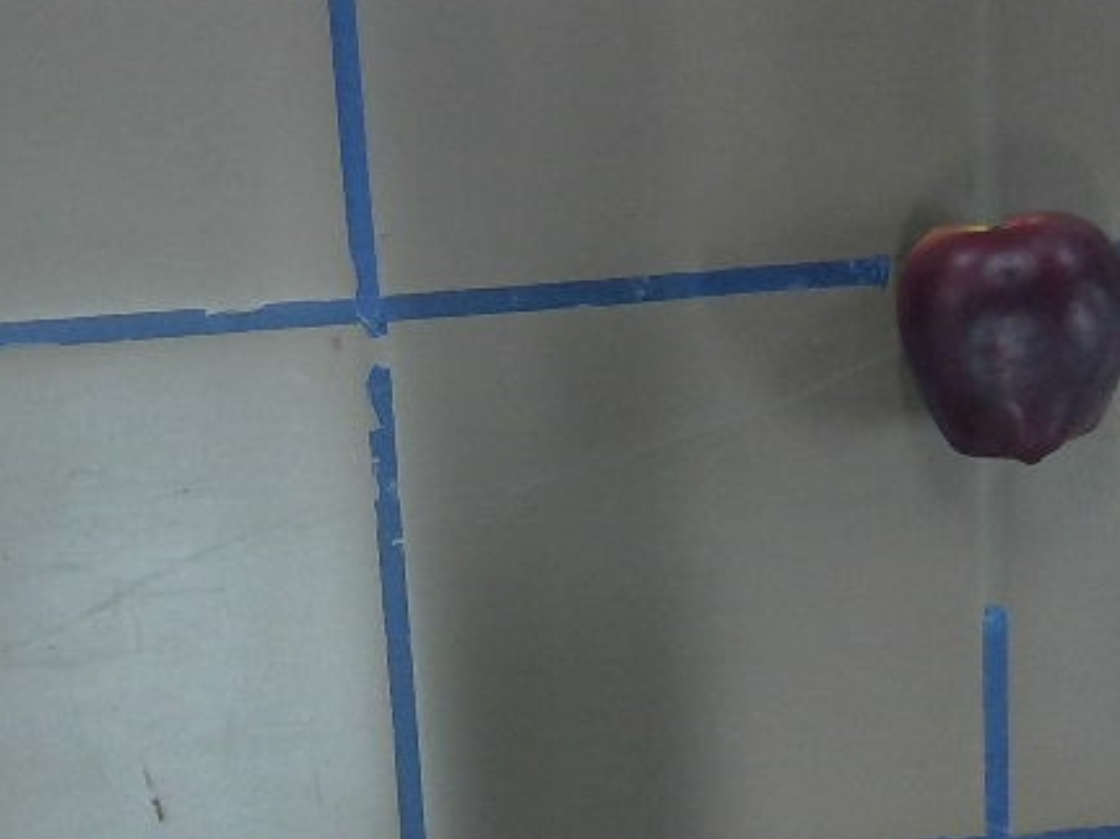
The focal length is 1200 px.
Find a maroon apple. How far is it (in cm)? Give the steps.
Location: (1017, 310)
Endpoints: (1016, 216), (1016, 458)
Apparent size = 458 - 216 = 242 px
True size ≈ 8.3 cm
Depth = focal length × true size / apparent size = 1200 × 8.3 / 242 = 41.2 cm
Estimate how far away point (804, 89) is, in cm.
45.3
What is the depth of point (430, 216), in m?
0.458
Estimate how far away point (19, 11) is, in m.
0.444
